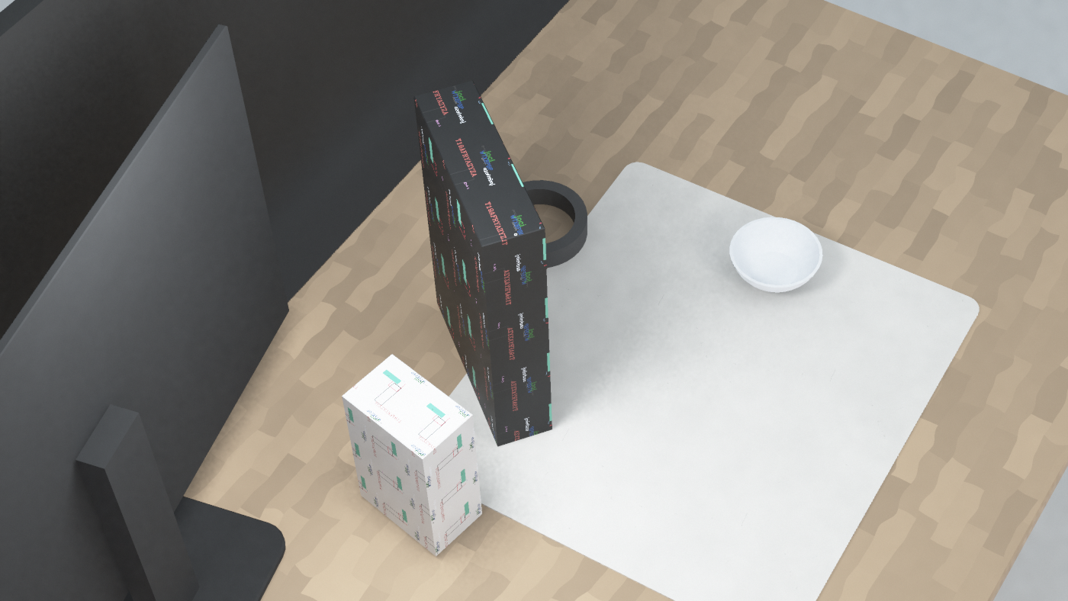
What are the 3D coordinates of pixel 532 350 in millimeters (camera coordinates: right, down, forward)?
(-2, 45, 1590)

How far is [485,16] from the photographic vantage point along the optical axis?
208.9cm

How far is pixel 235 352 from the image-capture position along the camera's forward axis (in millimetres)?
1601

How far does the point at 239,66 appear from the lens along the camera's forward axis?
1.697 metres

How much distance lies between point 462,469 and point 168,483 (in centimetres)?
25.4

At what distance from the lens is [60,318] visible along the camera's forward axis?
128.0 centimetres

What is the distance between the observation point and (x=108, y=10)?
1495mm

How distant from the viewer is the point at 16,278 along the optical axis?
154.0 centimetres

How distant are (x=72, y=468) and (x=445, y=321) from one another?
506 mm

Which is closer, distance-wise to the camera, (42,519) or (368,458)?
(42,519)

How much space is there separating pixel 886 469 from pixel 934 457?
0.049m

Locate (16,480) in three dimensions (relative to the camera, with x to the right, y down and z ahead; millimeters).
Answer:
(-372, 129, 1279)

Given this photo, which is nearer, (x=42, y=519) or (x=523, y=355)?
(x=42, y=519)

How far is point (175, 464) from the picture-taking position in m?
1.539

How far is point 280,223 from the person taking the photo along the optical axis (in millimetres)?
1885

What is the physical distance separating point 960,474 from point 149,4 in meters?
0.848

